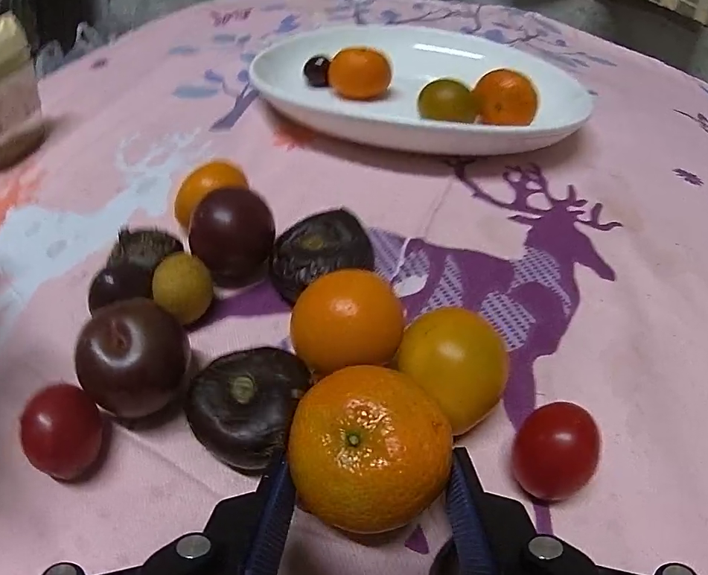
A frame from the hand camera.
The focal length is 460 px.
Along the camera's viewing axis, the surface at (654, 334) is 17.1 centimetres out.
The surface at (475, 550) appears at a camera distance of 7.7 centimetres.
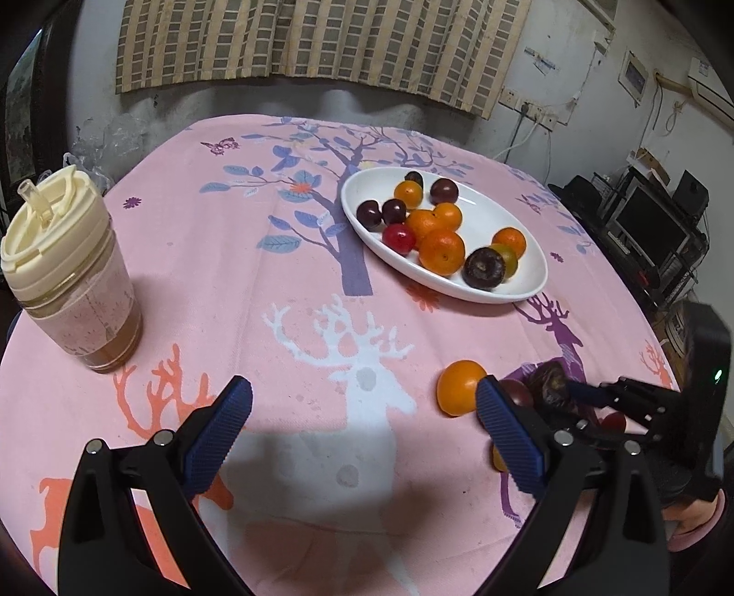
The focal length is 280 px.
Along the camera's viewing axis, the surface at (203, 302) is 18.6 centimetres out.
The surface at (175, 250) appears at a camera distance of 21.0 centimetres.
